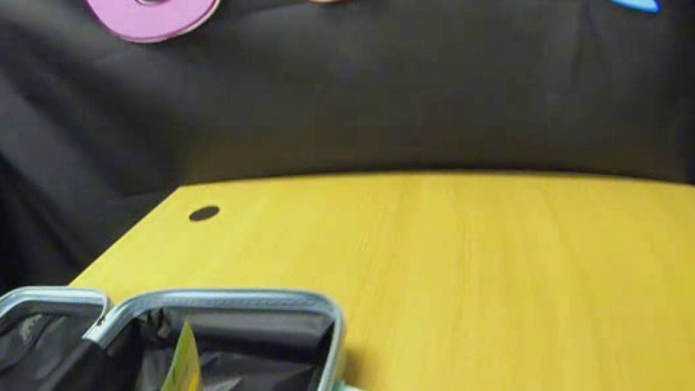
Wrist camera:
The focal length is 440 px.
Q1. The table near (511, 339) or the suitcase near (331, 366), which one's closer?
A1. The suitcase.

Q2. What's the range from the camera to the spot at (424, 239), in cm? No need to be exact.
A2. 58 cm.

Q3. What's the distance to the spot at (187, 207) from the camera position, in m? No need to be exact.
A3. 0.75 m.

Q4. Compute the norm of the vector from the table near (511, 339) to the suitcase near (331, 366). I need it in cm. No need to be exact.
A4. 21 cm.

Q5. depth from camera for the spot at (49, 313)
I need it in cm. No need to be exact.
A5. 44 cm.

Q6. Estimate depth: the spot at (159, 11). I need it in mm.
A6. 614 mm.

